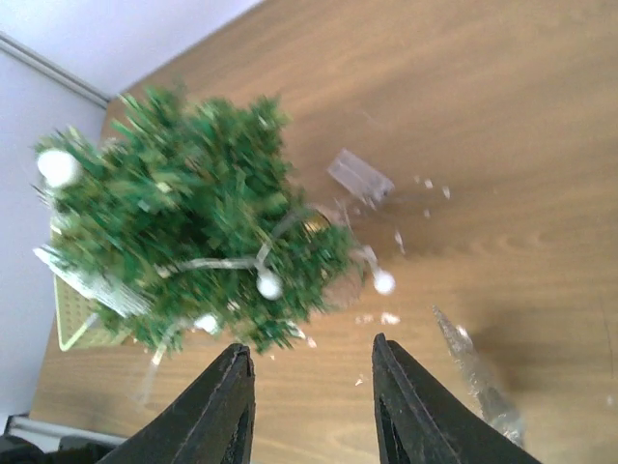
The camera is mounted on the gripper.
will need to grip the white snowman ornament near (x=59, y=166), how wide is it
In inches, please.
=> 0.6 in
